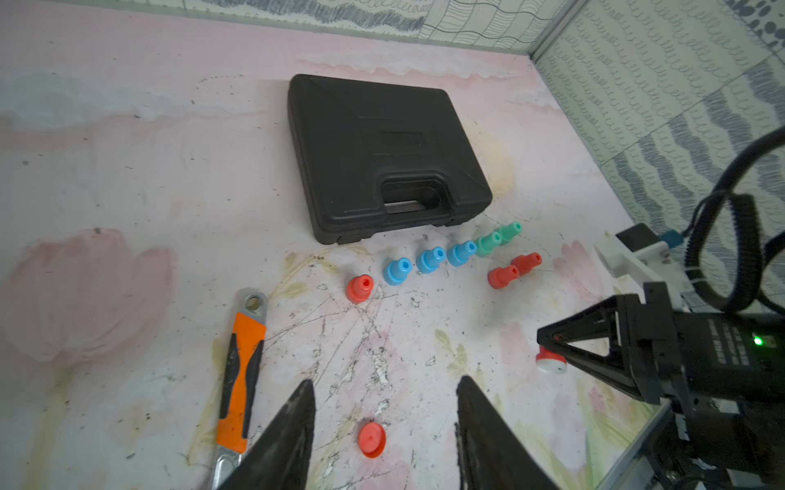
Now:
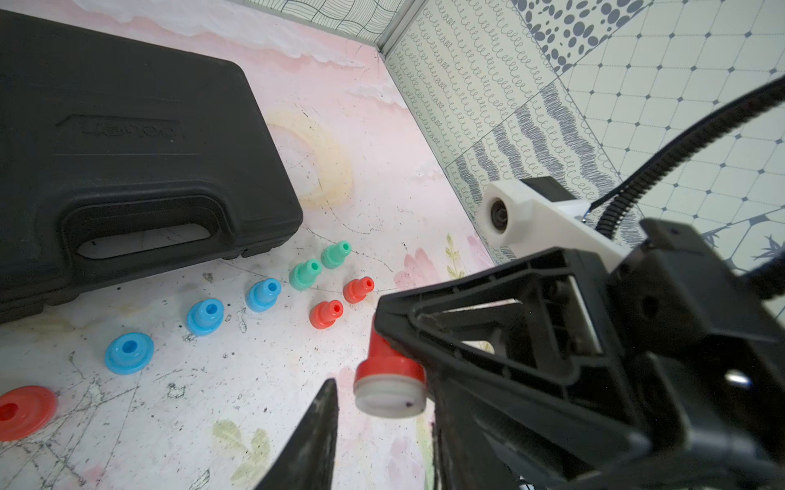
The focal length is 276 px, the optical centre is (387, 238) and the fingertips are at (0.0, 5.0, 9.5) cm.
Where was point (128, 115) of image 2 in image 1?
[400, 130]
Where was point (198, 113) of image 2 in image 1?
[430, 127]
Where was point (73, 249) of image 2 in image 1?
[380, 206]
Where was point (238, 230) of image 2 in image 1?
[457, 204]
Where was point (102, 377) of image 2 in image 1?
[382, 283]
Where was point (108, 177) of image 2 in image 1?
[397, 166]
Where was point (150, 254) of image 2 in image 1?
[406, 214]
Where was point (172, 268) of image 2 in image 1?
[412, 226]
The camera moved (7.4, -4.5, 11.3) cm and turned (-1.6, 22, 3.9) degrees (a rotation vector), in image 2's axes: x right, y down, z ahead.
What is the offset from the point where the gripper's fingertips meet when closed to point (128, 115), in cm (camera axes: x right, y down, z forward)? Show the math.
In image 1: (400, 130)
Lens distortion: small
Without the rotation = (400, 130) rotated by (1.6, -22, -3.9) degrees = (281, 117)
Disparity in x = 281 - 128 = 153 px
Pixels from centre = 281 - 387 = -106 px
Depth = (focal length · move right - pixels from centre · move ahead) / disparity = (276 · 7.4 - (-106) · 11.3) / 153 = (2042.4 - (-1197.8)) / 153 = 3240.2 / 153 = 21.2 cm
Right of the camera ≈ -20.0 cm
Down from the camera ≈ -8.9 cm
From the fingertips = (right, down, depth) - fingertips = (-20.0, -8.9, 21.2) - (0.0, 5.0, 9.5) = (-20.0, -13.9, 11.7) cm
Between the fingers? no
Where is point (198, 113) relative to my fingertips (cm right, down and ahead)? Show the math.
In image 1: (430, 127)
Lens distortion: small
Without the rotation = (430, 127) rotated by (1.6, -22, -3.9) degrees = (314, 116)
Disparity in x = 314 - 198 = 116 px
Pixels from centre = 314 - 387 = -73 px
Depth = (focal length · move right - pixels from centre · move ahead) / disparity = (276 · 7.4 - (-73) · 11.3) / 116 = (2042.4 - (-824.9)) / 116 = 2867.3 / 116 = 24.7 cm
Right of the camera ≈ -17.0 cm
Down from the camera ≈ -10.5 cm
From the fingertips = (right, down, depth) - fingertips = (-17.0, -10.5, 24.7) - (0.0, 5.0, 9.5) = (-17.0, -15.5, 15.2) cm
Between the fingers? no
